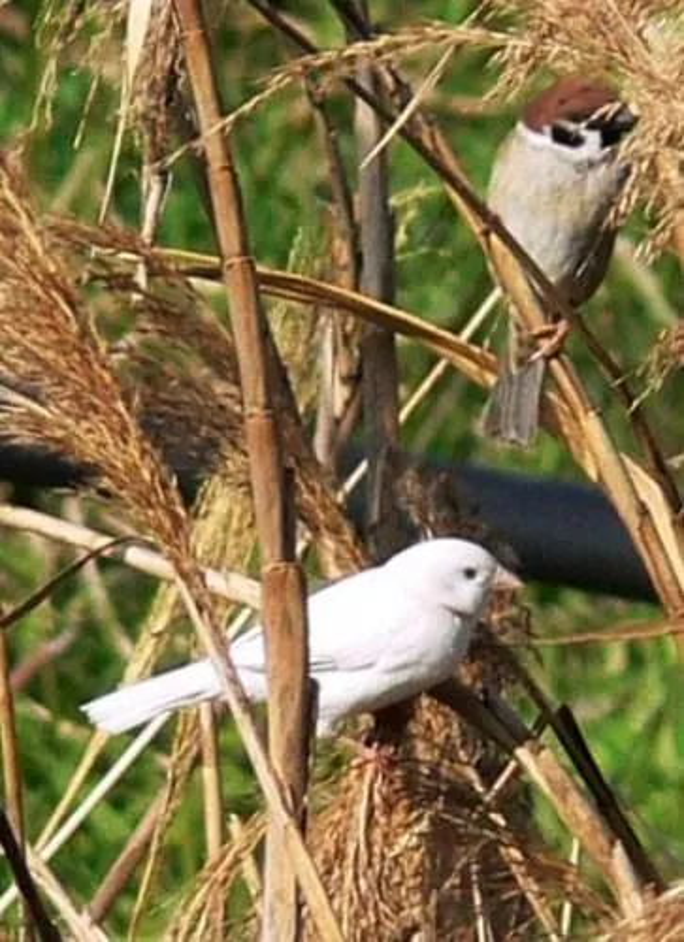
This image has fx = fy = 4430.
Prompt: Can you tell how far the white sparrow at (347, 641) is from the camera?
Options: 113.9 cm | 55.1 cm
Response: 113.9 cm

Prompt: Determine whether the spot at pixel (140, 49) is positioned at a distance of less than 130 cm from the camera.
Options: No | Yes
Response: Yes

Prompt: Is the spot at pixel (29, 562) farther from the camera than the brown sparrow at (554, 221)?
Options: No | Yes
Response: Yes

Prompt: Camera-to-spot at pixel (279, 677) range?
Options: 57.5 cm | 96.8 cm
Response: 96.8 cm

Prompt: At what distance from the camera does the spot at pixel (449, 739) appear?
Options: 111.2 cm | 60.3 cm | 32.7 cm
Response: 111.2 cm

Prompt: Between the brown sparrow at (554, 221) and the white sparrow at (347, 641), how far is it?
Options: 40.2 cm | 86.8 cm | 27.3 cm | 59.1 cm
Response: 59.1 cm

